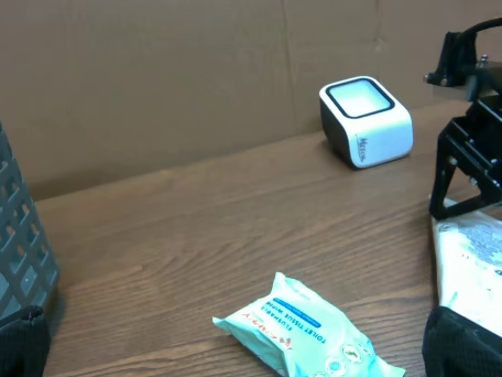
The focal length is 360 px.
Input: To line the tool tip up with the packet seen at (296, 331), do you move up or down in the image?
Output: down
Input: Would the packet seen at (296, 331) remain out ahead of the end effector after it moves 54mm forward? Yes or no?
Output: yes
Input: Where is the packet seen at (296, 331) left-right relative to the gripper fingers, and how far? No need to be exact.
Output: right 46mm
